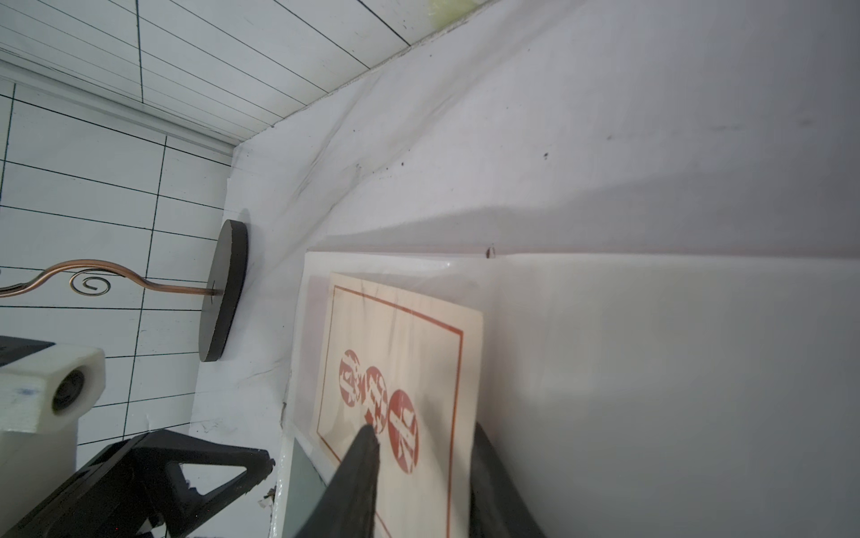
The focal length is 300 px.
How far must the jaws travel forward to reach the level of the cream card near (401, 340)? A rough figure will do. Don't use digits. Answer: four centimetres
